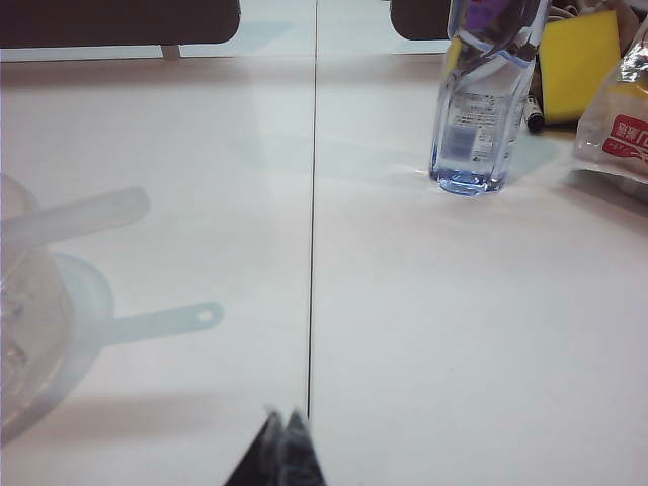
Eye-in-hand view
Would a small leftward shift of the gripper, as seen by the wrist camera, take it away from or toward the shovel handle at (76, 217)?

toward

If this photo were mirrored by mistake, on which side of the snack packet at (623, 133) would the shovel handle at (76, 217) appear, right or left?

right

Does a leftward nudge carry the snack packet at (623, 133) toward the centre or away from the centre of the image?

toward the centre

